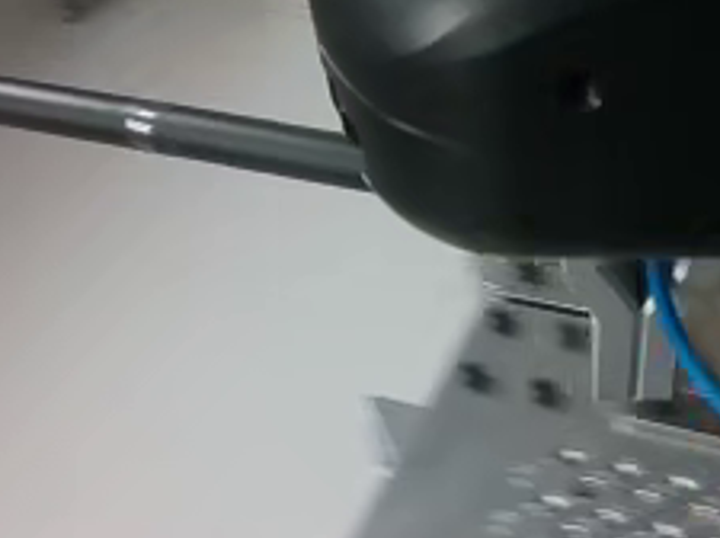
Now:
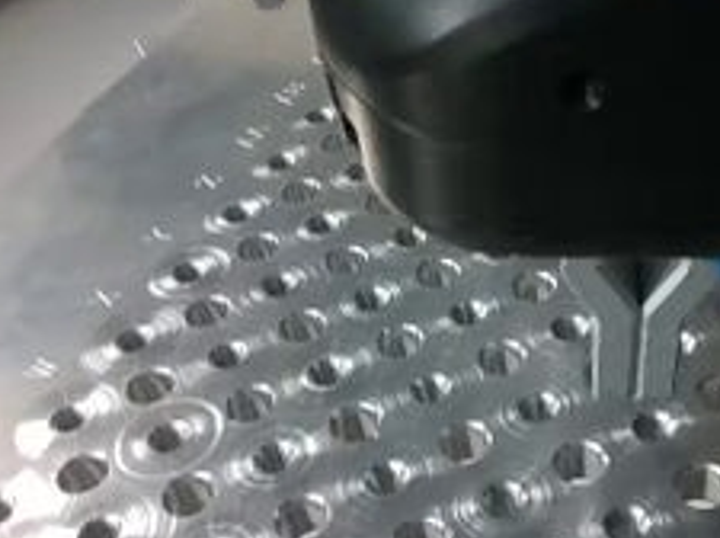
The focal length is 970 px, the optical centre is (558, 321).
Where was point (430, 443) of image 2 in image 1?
out of view
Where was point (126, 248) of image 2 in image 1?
out of view
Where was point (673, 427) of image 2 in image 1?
out of view
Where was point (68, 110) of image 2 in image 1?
hidden
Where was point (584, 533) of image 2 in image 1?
out of view
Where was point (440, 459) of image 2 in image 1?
out of view
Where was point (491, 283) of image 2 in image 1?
out of view
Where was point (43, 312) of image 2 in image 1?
out of view
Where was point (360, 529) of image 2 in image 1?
out of view
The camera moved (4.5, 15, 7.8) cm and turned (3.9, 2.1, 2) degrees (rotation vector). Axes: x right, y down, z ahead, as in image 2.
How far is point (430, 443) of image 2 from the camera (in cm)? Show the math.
In image 1: out of view, so can't triangulate
Estimated depth ≈ 16.0 cm
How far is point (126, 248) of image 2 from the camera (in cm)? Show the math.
In image 1: out of view, so can't triangulate
Estimated depth ≈ 20.6 cm
